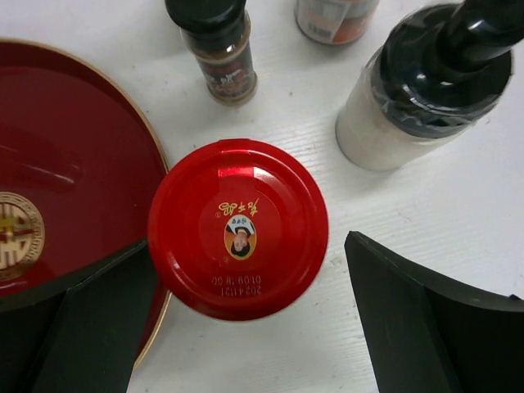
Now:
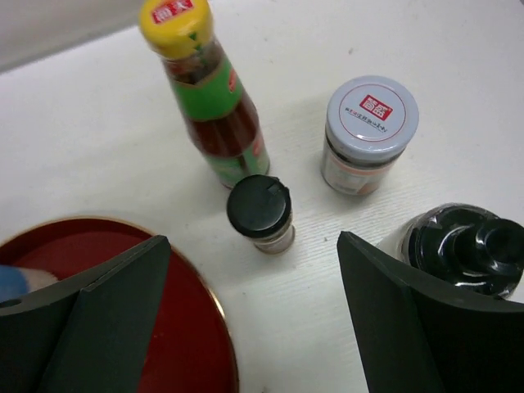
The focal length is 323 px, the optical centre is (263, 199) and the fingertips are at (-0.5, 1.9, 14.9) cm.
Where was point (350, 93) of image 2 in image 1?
out of view
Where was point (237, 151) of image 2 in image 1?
out of view
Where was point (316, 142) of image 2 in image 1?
out of view
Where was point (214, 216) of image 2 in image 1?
[164, 58]
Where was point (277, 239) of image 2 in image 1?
[230, 56]
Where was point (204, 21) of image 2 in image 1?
out of view
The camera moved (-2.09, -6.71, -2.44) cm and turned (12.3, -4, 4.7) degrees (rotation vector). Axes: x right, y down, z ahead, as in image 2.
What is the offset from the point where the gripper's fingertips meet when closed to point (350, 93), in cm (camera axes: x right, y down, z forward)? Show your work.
In image 1: out of view, so can't triangulate
Depth ≈ 22.6 cm
Right of the camera = (x − centre x) × depth / focal length = (350 − 263) × 22.6 / 323 = 6.1 cm
Down from the camera = (y − centre y) × depth / focal length = (93 − 199) × 22.6 / 323 = -7.4 cm
From the fingertips = (right, down, depth) − fingertips = (6.1, -7.4, 22.6) − (-0.5, 1.9, 14.9) = (6.6, -9.3, 7.7) cm
Between the fingers? no
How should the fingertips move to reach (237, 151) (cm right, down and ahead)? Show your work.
In image 1: out of view, so can't triangulate
Depth ≈ 23.0 cm
Right of the camera = (x − centre x) × depth / focal length = (237 − 263) × 23.0 / 323 = -1.9 cm
Down from the camera = (y − centre y) × depth / focal length = (151 − 199) × 23.0 / 323 = -3.4 cm
From the fingertips = (right, down, depth) − fingertips = (-1.9, -3.4, 23.0) − (-0.5, 1.9, 14.9) = (-1.4, -5.3, 8.1) cm
Between the fingers? no
